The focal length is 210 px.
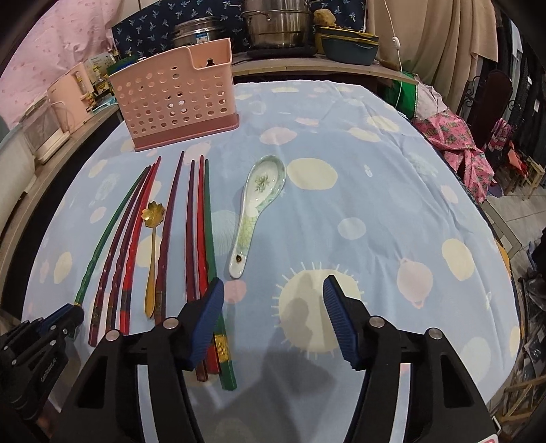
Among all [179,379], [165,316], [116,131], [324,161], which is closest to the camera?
[179,379]

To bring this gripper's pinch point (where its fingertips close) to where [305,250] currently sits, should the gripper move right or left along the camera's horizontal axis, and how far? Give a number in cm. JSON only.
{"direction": "right", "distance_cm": 2.3}

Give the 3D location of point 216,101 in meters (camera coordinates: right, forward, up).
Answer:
(-0.081, 0.252, 0.180)

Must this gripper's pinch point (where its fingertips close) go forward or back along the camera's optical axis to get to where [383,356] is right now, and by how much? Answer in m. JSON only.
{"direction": "back", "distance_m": 0.074}

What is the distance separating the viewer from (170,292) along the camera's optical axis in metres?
0.148

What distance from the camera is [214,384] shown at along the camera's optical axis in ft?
0.353

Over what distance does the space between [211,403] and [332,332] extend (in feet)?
0.314

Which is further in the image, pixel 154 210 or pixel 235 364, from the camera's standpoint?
pixel 154 210

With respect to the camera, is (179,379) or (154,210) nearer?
(179,379)

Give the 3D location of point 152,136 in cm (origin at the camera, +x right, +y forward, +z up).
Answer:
(-19.1, 26.8, 14.5)

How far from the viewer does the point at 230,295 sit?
0.146 meters

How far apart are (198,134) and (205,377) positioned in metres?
0.304

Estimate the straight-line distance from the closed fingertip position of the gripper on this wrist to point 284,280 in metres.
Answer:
0.022

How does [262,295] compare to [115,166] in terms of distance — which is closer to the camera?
[262,295]

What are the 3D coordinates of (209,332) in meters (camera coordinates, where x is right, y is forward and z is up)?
(-0.030, 0.085, -0.047)

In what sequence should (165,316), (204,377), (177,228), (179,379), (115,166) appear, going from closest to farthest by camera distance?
(179,379) < (204,377) < (165,316) < (177,228) < (115,166)

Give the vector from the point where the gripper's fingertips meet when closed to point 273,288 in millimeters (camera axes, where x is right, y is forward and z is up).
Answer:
(-2, 18, -6)

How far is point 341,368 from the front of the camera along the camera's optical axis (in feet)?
0.362

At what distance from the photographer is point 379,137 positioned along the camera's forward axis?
25.7 cm

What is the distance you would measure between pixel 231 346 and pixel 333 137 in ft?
0.852

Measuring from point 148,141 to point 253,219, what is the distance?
24.4 centimetres

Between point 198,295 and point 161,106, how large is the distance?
26.3 cm

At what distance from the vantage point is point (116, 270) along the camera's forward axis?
15.6 cm

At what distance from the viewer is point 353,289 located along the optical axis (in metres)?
0.142

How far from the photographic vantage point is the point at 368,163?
221 millimetres

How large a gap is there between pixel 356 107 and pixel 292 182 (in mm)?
259

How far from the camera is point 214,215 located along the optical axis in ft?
0.621
